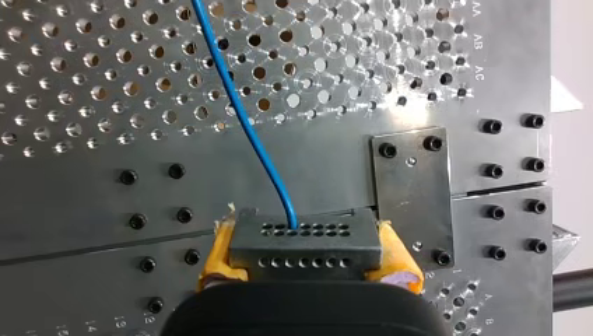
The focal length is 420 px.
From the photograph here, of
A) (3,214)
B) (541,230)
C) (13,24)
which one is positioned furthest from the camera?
(541,230)

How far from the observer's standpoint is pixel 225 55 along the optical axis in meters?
0.263

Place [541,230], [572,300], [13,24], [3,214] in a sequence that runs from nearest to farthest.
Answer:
[13,24] → [3,214] → [541,230] → [572,300]

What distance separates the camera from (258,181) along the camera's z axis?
0.281 metres

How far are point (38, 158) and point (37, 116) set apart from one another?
2.6 cm

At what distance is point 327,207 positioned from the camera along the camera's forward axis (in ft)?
0.945

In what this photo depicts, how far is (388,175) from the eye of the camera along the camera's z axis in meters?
0.283

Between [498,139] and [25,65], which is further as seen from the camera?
[498,139]

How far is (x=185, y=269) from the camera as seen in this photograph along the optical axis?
289 millimetres

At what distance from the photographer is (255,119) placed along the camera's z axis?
0.894ft

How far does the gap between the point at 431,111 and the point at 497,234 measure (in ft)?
0.334

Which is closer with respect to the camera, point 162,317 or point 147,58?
point 147,58

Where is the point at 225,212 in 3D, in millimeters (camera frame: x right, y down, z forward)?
(-49, 22, 283)

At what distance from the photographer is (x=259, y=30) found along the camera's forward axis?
262 mm

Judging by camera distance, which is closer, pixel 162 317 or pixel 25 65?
pixel 25 65

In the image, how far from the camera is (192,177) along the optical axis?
0.277 metres

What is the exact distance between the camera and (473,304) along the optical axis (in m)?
0.311

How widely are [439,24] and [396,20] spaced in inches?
1.12

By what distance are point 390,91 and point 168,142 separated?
14.8 cm

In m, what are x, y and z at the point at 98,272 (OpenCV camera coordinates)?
(-0.135, 0.062, 0.285)

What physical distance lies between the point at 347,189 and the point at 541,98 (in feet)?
0.471

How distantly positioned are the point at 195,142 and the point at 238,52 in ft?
0.207

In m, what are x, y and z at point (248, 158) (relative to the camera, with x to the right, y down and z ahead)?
(-0.033, -0.014, 0.277)
